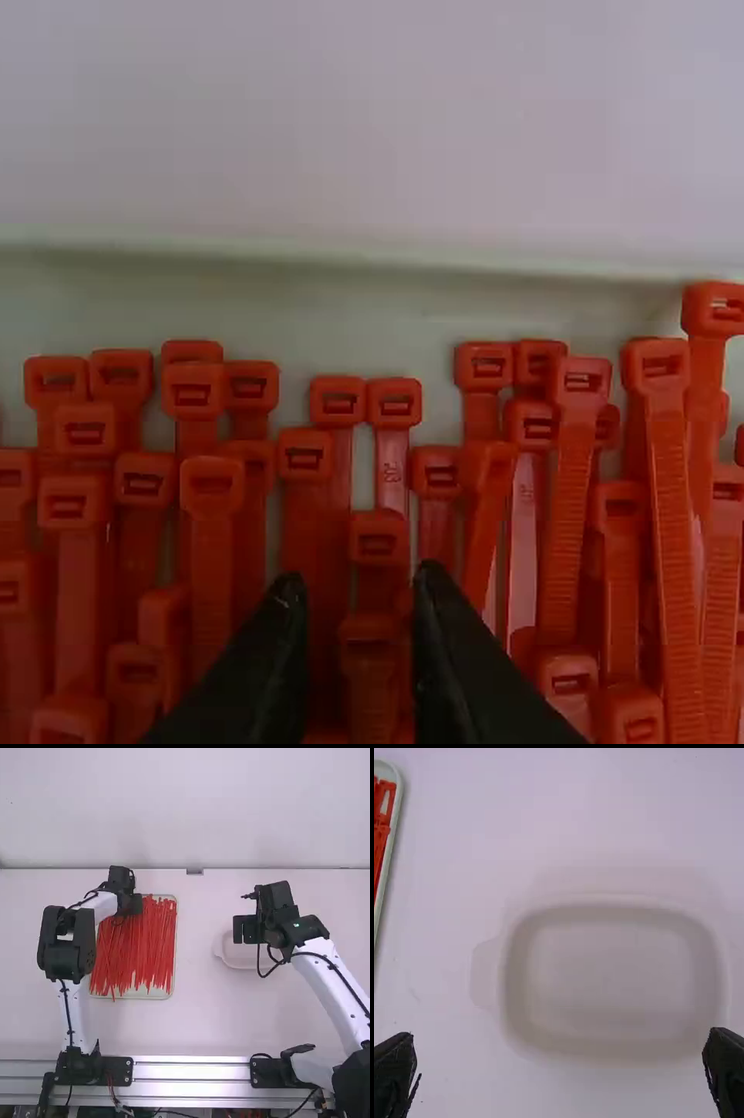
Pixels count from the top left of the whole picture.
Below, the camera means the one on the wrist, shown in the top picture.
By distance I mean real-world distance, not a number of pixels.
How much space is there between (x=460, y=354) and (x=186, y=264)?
0.161ft

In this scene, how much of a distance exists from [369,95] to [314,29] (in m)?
0.016

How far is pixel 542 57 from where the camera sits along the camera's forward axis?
0.116 m

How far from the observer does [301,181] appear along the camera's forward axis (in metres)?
0.109

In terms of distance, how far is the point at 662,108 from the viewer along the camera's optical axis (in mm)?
118

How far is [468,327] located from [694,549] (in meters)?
0.051

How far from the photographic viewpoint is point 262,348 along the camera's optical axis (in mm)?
103

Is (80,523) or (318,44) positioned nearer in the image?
(80,523)

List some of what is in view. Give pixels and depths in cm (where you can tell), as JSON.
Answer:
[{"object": "pale green flat rectangular tray", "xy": [317, 302], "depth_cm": 10.5}, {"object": "single tie", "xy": [379, 544]}]

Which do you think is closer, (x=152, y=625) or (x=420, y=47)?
(x=152, y=625)

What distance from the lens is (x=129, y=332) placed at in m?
0.100

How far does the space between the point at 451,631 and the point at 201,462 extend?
0.141 feet

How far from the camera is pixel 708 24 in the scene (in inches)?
4.74

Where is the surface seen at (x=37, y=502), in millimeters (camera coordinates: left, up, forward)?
(54, -21, 95)

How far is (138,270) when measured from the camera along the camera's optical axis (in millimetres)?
101

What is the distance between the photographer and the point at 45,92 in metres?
0.105

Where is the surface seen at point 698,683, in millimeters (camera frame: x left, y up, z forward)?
(-52, -50, 97)

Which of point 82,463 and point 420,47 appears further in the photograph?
point 420,47
